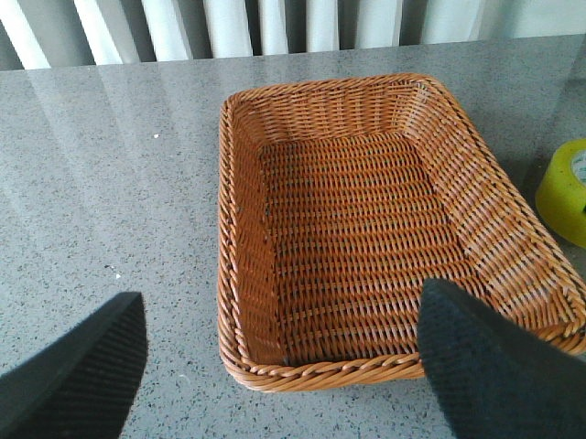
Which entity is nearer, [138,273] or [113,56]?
[138,273]

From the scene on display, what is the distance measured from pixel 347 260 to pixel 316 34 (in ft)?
1.411

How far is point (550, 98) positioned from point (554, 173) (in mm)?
208

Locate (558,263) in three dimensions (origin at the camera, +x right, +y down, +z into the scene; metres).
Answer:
(0.184, 0.045, 0.314)

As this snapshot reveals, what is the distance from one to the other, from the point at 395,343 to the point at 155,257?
8.79 inches

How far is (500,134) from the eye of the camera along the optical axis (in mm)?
531

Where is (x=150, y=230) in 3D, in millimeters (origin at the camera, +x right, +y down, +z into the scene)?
(-139, 31, 436)

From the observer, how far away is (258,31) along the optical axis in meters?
0.700

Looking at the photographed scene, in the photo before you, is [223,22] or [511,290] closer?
[511,290]

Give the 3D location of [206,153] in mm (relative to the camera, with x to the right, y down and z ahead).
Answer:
(-101, -53, 521)

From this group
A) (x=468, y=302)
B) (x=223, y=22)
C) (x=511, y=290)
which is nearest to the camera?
(x=468, y=302)

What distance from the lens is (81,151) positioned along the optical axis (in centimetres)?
53.2

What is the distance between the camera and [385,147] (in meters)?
0.497

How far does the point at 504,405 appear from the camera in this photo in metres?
0.074

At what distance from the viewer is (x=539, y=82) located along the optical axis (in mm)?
609

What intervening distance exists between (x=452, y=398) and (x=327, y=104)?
43.5cm

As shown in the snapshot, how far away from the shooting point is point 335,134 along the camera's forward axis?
1.697ft

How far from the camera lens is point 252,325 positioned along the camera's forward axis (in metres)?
0.304

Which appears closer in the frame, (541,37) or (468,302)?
(468,302)

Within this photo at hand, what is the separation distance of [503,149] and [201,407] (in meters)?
0.412

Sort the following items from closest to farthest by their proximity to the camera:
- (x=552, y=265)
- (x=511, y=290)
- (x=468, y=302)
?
(x=468, y=302) → (x=552, y=265) → (x=511, y=290)

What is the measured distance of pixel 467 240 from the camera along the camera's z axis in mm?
391

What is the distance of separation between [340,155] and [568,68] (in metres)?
0.386
